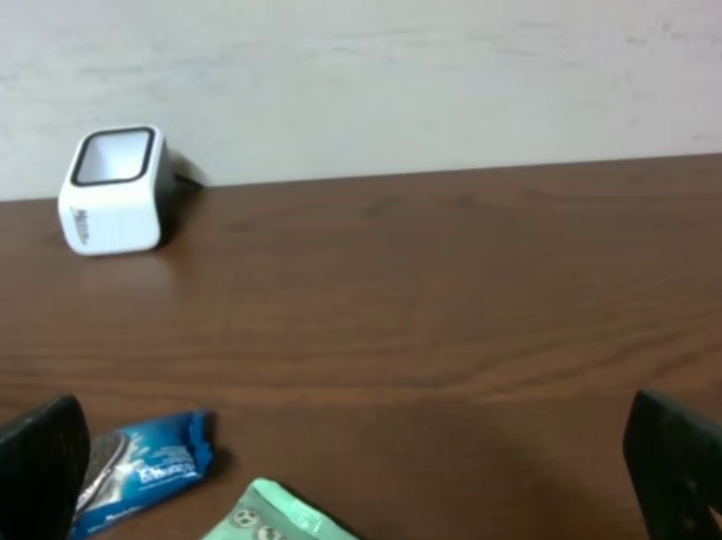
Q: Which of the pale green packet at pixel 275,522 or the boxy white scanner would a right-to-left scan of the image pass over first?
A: the pale green packet
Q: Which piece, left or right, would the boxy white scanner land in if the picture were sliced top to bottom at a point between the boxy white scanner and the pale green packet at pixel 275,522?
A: left
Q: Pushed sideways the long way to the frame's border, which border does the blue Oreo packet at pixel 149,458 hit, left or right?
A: right
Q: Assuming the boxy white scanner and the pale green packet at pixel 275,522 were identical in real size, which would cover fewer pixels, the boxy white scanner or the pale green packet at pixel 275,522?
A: the boxy white scanner
